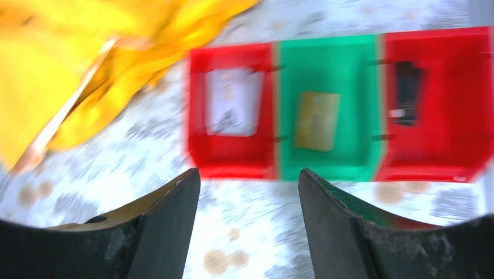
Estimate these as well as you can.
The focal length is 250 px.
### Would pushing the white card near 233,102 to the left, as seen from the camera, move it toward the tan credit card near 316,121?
no

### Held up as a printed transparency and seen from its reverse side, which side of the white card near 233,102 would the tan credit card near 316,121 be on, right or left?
left

